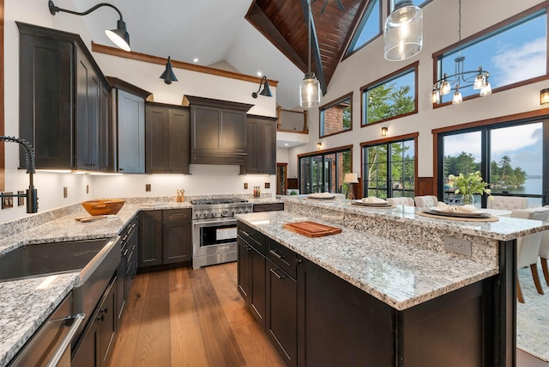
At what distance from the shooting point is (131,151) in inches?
128

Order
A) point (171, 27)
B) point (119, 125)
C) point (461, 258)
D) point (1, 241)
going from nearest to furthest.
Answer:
point (461, 258) < point (1, 241) < point (119, 125) < point (171, 27)

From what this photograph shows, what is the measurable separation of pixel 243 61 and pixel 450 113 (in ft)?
20.6

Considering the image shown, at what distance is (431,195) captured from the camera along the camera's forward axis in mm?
4992

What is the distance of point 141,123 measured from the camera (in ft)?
11.2

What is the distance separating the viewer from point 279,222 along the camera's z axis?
2156mm

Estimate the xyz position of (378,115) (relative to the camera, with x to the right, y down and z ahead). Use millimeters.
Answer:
(2893, -1881, 6383)

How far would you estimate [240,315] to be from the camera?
2.30 metres

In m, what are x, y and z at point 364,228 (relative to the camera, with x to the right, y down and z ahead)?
(0.69, 0.34, 1.76)

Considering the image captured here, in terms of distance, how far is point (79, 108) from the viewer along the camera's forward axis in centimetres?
193

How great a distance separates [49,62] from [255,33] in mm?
5779

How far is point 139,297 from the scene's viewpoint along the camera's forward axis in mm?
2637

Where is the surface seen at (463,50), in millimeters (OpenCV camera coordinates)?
(3799, -2670, 4617)

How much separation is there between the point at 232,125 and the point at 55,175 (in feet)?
7.99

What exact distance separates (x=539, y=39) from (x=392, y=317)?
555cm

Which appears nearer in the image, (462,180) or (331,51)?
(462,180)

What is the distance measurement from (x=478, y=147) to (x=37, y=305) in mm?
6073

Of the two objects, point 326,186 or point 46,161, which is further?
point 326,186

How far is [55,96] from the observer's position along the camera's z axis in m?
1.81

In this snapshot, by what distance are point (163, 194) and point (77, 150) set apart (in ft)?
6.85

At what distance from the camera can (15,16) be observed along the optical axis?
1701 mm

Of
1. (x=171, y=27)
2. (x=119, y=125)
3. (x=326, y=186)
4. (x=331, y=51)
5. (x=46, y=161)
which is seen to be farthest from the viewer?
(x=326, y=186)

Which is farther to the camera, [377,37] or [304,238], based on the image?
[377,37]
